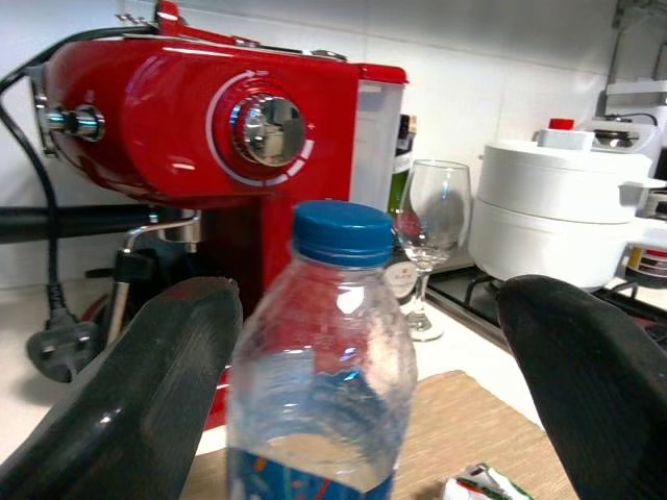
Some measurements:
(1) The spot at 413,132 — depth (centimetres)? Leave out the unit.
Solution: 51.9
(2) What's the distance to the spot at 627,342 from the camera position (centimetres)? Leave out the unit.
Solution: 6.6
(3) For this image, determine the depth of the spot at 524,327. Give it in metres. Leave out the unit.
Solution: 0.088
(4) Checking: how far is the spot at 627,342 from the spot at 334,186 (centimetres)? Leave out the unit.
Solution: 26.6
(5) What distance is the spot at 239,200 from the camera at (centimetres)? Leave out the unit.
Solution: 29.6
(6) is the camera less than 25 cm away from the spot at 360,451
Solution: Yes
